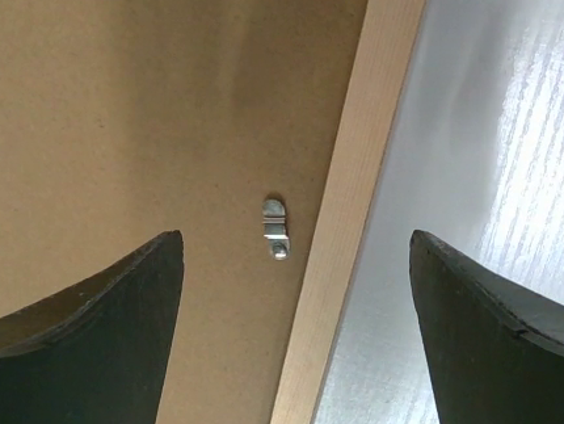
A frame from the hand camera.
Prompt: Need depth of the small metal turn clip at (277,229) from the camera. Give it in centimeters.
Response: 19.4 centimeters.

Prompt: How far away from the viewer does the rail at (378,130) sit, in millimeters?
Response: 171 millimeters.

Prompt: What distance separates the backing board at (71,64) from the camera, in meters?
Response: 0.191 meters.

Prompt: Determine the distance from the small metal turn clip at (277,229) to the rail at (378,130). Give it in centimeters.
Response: 5.3 centimeters.

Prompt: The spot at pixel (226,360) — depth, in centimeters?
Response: 22.8 centimeters.

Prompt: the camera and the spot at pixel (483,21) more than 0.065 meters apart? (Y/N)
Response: Y.

